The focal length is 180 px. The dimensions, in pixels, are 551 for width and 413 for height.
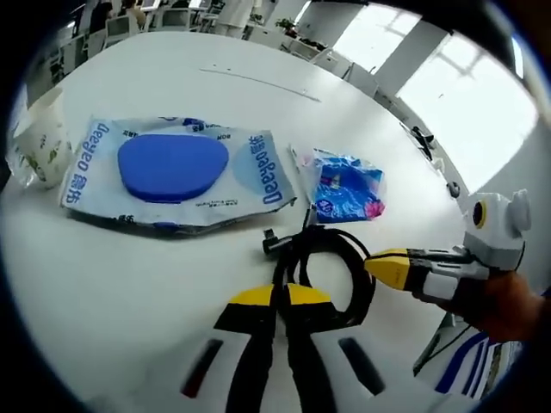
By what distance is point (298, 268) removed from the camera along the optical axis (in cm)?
14.5

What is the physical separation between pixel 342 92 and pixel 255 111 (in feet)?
1.759

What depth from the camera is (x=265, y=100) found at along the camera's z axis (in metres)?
0.275

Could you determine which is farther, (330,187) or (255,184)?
(330,187)

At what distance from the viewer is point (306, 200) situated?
19.1 centimetres

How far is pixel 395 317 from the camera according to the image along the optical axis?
16.0 cm

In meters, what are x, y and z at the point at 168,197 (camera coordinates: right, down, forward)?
(-0.086, -0.006, 0.119)

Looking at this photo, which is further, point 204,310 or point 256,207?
point 256,207

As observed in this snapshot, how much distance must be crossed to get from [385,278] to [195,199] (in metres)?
0.176

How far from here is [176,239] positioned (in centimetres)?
11.6

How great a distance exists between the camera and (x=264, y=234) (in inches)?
5.88

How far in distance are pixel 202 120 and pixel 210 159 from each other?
2.55 inches

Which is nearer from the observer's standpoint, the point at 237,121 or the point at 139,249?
the point at 139,249

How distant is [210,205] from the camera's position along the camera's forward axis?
0.431ft

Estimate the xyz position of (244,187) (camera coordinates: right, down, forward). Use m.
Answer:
(-0.031, -0.015, 0.154)

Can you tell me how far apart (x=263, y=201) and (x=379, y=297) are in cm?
16.7

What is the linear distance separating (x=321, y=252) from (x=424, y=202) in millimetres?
429

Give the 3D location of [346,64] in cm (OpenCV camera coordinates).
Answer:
(129.3, -278.4, 263.6)

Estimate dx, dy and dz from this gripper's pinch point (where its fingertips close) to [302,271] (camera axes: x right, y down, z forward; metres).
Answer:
(0.020, 0.004, 0.017)

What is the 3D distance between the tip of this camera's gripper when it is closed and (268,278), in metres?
0.012

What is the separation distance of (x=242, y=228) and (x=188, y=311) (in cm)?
7.8

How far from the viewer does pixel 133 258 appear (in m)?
0.093

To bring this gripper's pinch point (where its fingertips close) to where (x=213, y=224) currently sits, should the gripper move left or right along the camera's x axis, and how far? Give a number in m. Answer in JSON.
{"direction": "left", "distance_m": 0.046}

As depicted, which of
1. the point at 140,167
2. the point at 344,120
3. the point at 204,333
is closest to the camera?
the point at 204,333

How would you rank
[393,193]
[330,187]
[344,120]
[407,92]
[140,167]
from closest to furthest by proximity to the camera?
1. [140,167]
2. [330,187]
3. [393,193]
4. [344,120]
5. [407,92]

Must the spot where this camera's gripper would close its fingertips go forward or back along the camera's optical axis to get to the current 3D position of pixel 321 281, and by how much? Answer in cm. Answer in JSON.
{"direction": "forward", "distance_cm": 2.5}

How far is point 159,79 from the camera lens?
19.9 centimetres
